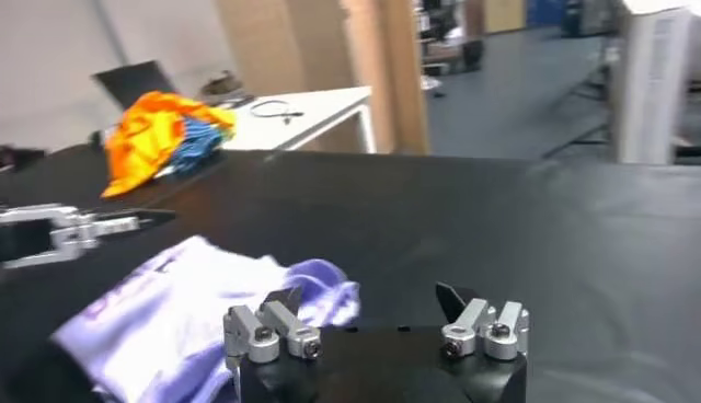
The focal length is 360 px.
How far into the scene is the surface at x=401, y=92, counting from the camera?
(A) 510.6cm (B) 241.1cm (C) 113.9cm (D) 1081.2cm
(B) 241.1cm

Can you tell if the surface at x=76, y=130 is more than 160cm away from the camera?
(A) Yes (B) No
(A) Yes

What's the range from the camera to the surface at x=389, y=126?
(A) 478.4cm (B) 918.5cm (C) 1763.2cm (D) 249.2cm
(D) 249.2cm

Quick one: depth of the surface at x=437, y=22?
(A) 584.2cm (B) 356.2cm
(A) 584.2cm

